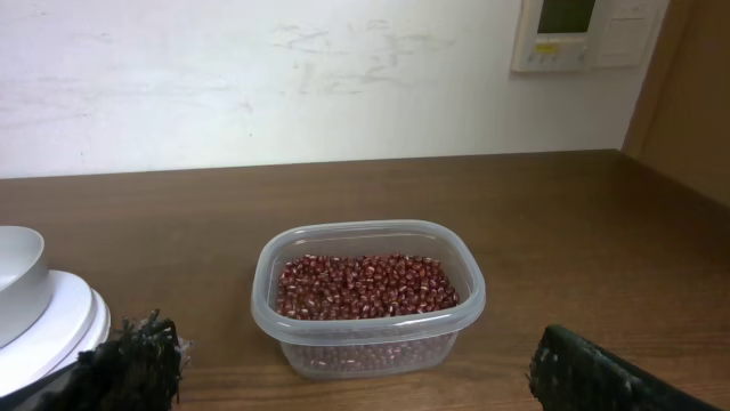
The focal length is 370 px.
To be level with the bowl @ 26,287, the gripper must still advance 13.2 cm.
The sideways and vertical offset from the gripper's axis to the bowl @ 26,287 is 23.1 cm left and 8.5 cm down.
